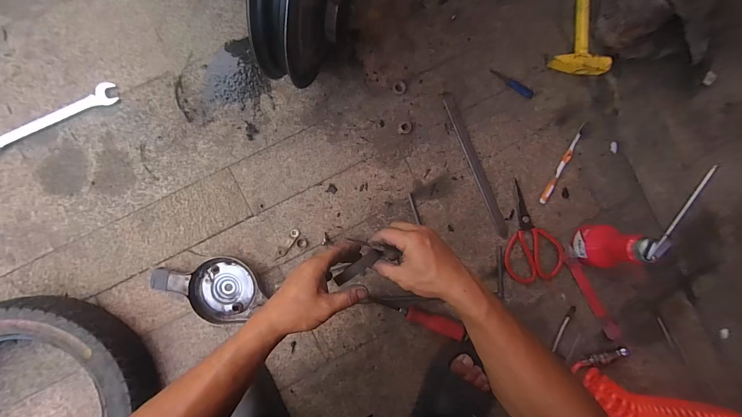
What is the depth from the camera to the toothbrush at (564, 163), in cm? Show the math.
Edges: (585, 124), (541, 203)
Actual size parallel to the image plane ≈ 17.4 cm
Apparent size = √((585 − 541)² + (203 − 124)²) = 90 px
Focal length ≈ 310 px
Depth = focal length × actual size / apparent size = 310 × 17.4 / 90 = 59.9 cm
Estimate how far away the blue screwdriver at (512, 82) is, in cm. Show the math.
Edges: (490, 69), (532, 97)
Actual size parallel to the image plane ≈ 9.7 cm
Apparent size = √((532 − 490)² + (97 − 69)²) = 50 px
Depth = focal length × actual size / apparent size = 310 × 9.7 / 50 = 60.1 cm
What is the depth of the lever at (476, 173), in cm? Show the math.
Edges: (445, 93), (505, 238)
Actual size parallel to the image plane ≈ 29.9 cm
Apparent size = √((505 − 445)² + (238 − 93)²) = 157 px
Depth = focal length × actual size / apparent size = 310 × 29.9 / 157 = 59.0 cm
